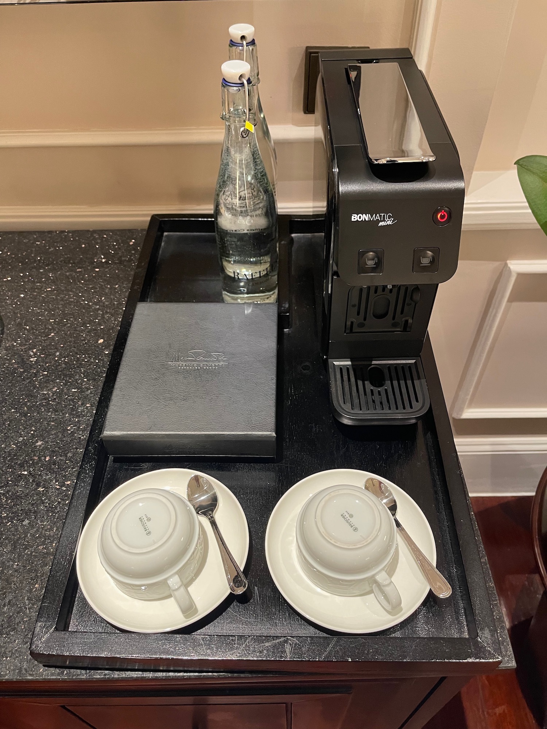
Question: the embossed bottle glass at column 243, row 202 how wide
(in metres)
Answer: Roughly 0.064 metres.

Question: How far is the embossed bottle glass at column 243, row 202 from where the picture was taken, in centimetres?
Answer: Roughly 77.2 centimetres.

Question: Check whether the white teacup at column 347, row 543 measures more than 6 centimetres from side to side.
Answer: Yep.

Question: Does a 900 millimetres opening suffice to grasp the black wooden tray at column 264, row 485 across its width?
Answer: Yep.

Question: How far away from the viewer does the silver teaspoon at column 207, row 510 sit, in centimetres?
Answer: Roughly 65.2 centimetres.

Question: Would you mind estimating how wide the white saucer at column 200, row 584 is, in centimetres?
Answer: Roughly 15.5 centimetres.

